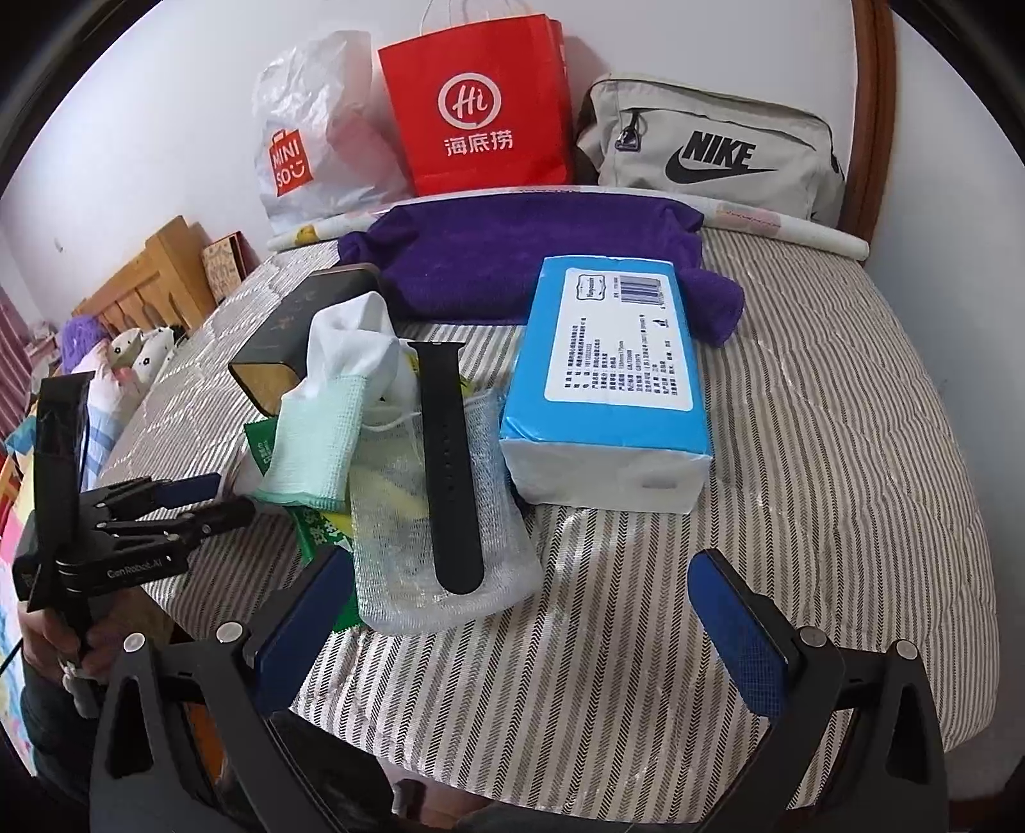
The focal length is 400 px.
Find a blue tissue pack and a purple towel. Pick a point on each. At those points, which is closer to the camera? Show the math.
Blue tissue pack: pixel (606, 420), depth ≈ 15.8 cm
Purple towel: pixel (464, 261), depth ≈ 36.9 cm
Compare the depths: 15.8 < 36.9
Closer to the camera: blue tissue pack
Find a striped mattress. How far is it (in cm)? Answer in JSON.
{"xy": [592, 698], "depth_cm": 14.5}
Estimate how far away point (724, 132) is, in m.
0.323
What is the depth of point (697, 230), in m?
0.375
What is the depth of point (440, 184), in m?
0.487
